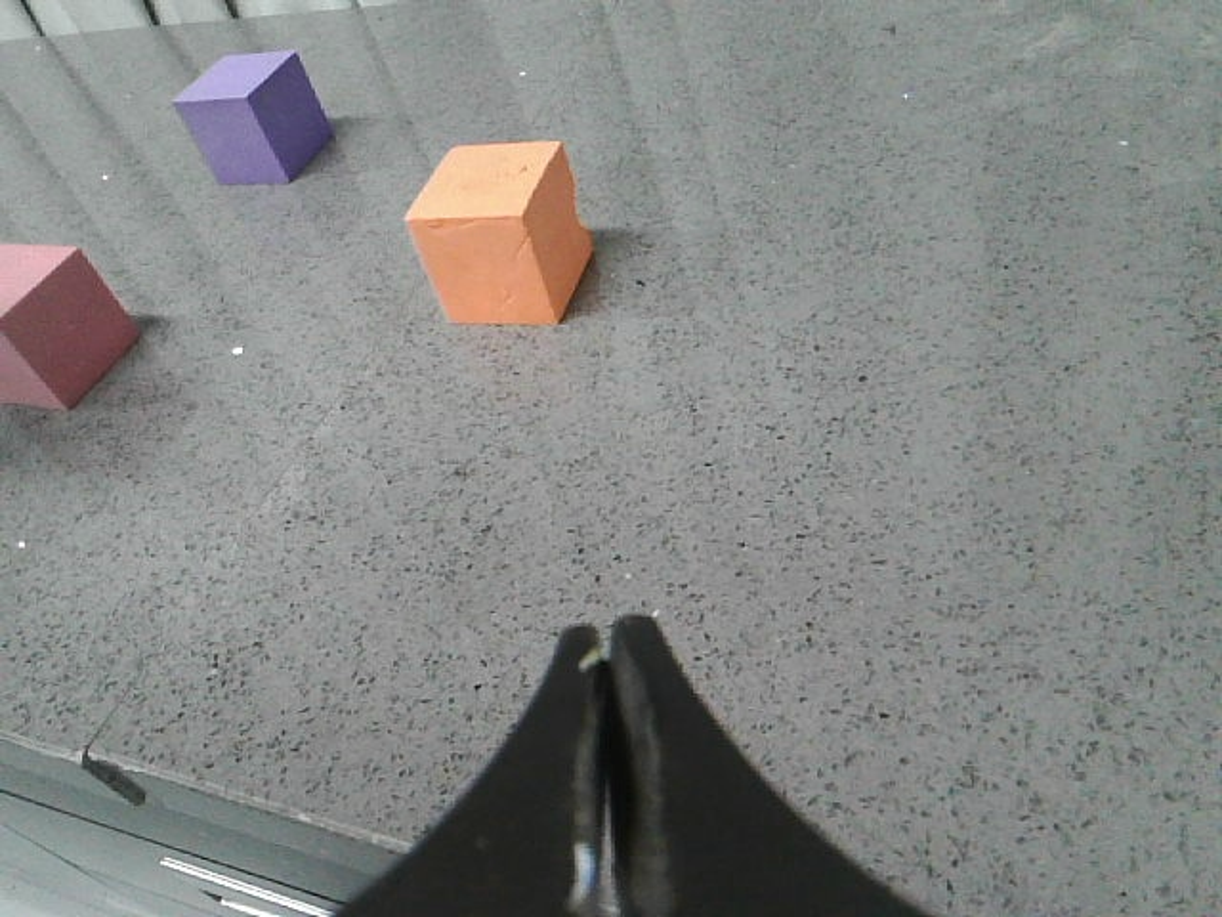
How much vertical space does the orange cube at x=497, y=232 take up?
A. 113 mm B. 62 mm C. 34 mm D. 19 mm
B

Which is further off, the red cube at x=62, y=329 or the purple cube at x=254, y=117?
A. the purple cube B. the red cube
A

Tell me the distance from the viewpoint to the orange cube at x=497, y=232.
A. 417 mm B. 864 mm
A

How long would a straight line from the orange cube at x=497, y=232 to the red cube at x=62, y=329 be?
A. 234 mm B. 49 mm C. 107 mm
A

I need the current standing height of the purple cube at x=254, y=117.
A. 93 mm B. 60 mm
B

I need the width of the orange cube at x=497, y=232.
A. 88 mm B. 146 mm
A

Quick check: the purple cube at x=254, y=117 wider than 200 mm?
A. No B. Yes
A

